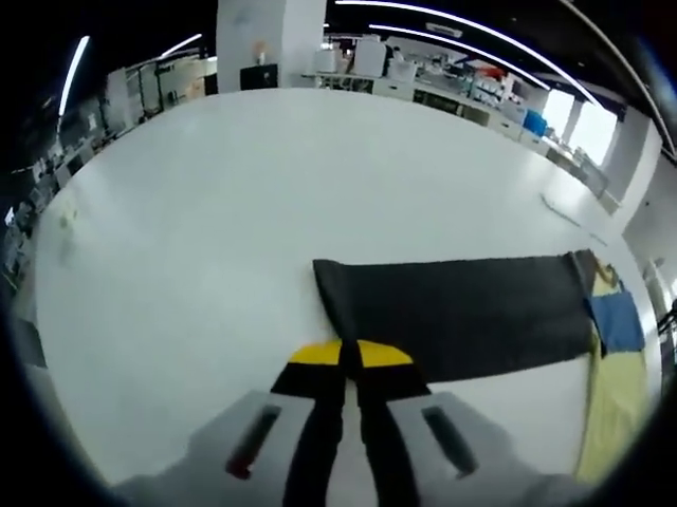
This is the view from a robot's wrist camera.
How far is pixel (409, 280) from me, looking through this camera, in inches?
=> approx. 6.6 inches
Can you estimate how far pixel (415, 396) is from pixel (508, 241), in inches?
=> approx. 9.3 inches
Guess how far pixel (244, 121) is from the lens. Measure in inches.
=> approx. 17.3 inches
